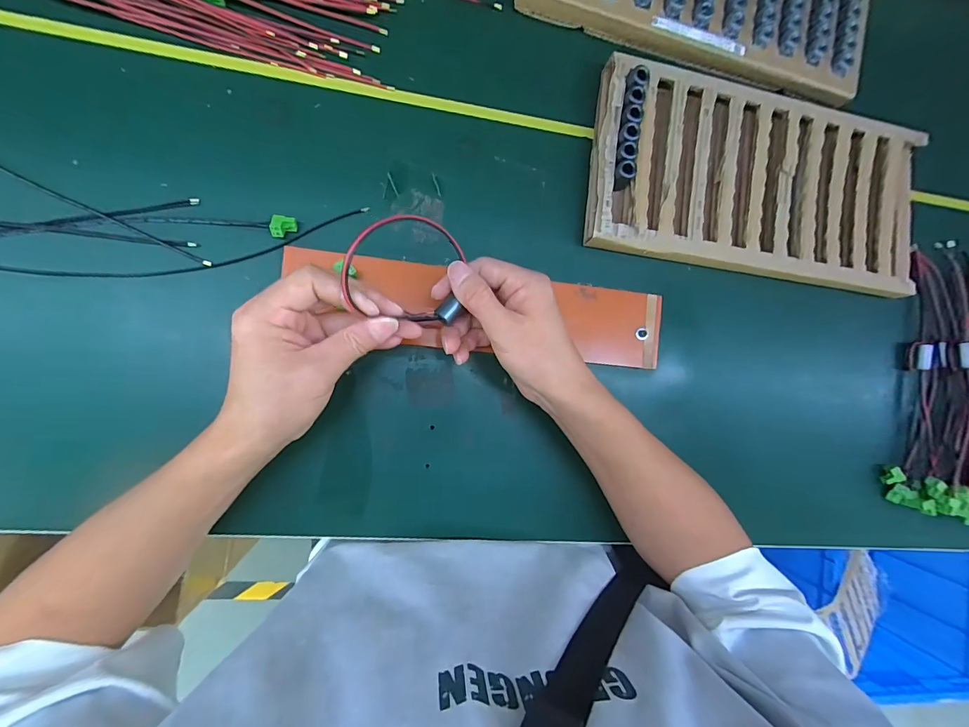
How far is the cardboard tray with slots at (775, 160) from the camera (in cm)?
39.8
